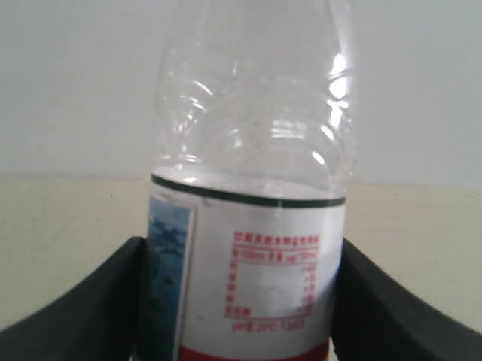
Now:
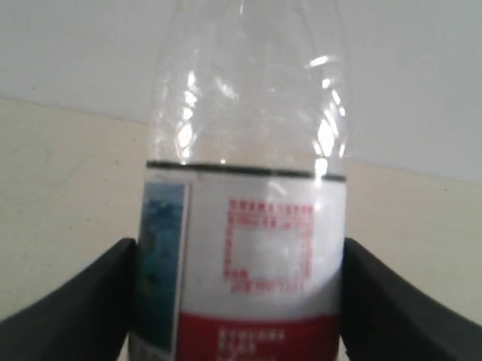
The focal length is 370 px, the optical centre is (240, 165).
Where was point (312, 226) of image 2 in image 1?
moved
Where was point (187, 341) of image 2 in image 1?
out of view
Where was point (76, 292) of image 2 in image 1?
on the gripper
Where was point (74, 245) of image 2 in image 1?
hidden
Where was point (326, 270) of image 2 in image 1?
moved
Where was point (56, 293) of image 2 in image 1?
on the gripper
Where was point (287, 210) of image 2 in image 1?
moved
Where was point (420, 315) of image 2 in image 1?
on the gripper
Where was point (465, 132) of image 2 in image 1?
[404, 148]
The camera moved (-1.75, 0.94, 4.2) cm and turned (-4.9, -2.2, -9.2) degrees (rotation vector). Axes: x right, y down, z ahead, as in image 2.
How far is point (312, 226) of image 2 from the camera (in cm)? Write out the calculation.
Same point in image 1: it moved, so can't triangulate
Estimated depth ≈ 9.6 cm
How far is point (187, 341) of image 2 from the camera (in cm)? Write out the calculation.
Same point in image 1: out of view, so can't triangulate
Estimated depth ≈ 8.8 cm
